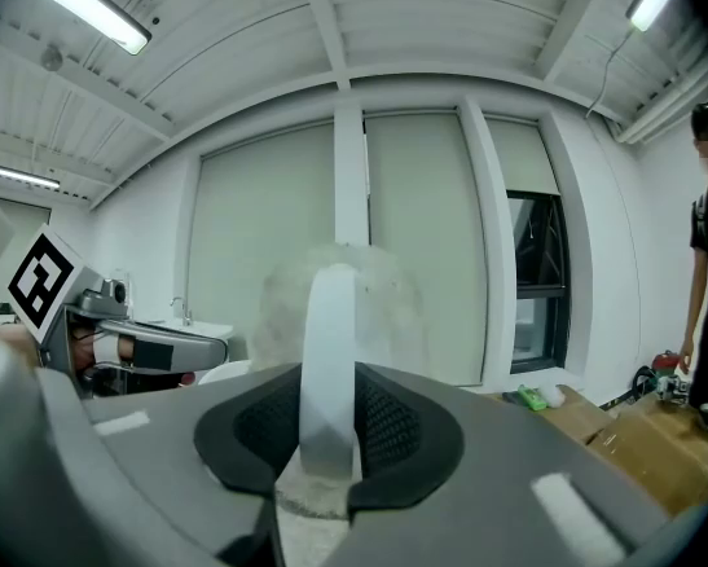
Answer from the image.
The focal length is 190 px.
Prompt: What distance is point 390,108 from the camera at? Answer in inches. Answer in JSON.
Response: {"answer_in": 49.5}

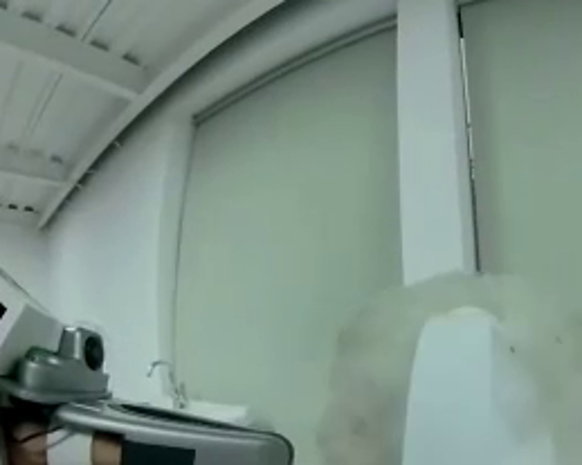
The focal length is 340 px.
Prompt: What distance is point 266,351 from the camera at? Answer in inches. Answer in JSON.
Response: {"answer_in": 62.6}

